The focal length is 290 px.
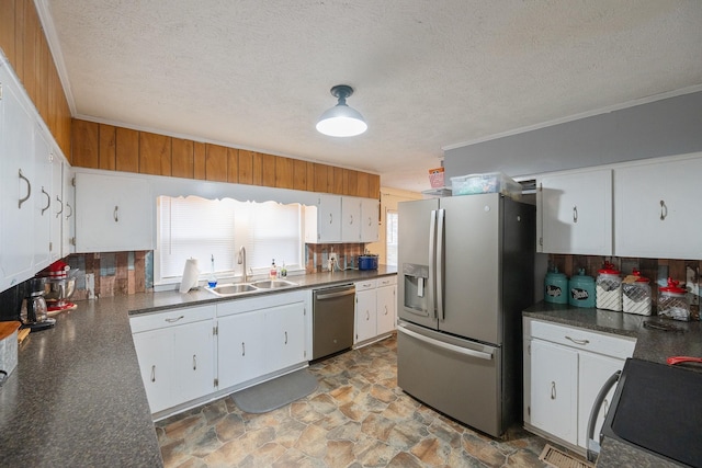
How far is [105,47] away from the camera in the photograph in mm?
1479

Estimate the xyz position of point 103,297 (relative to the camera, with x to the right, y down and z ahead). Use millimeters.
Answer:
(-2123, 546, 2529)

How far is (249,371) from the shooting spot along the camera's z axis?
2.74 meters

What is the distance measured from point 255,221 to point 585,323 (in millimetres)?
3190

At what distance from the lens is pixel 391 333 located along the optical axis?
13.8ft

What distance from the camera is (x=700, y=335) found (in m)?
1.69

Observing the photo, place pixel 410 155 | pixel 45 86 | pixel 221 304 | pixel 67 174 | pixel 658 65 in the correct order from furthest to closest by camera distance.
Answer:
pixel 410 155 → pixel 221 304 → pixel 67 174 → pixel 658 65 → pixel 45 86

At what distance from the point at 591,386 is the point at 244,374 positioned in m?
2.67

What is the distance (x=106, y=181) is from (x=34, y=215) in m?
1.49

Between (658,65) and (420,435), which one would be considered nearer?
(658,65)

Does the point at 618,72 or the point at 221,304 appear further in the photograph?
the point at 221,304

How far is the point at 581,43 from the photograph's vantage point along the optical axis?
144 cm

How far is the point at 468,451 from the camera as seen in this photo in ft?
6.51

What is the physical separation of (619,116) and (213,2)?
268 cm

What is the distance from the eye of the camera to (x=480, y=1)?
3.86 feet

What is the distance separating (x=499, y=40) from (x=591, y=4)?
0.34 m

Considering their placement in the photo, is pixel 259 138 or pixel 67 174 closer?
pixel 67 174

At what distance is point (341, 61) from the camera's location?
5.21ft

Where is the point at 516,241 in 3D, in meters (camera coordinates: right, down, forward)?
(1.24, 0.06, 2.22)

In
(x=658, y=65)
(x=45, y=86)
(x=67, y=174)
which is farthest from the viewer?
(x=67, y=174)

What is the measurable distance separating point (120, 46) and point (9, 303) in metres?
1.68

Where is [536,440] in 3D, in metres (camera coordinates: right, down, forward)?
(1.31, 1.46, 2.08)

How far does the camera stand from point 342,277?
142 inches
